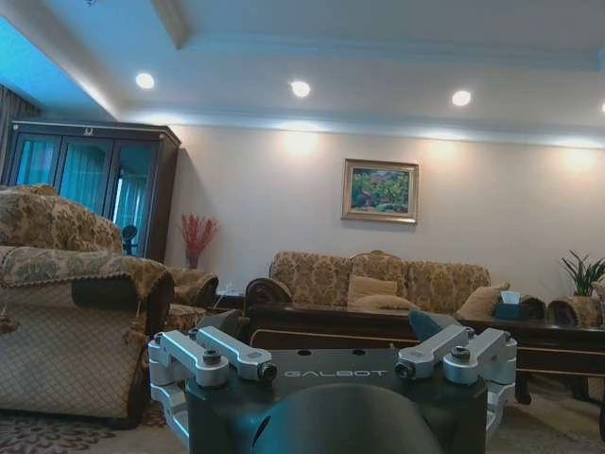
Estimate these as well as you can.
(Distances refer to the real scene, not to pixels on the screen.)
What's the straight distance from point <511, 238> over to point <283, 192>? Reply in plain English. About 2.43 m.
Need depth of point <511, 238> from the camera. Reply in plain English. It's 3.85 m away.
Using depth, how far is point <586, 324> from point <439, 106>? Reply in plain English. The distance is about 2.42 m.
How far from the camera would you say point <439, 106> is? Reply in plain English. Approximately 3.83 m.
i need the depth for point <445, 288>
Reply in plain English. Depth: 3.43 m.
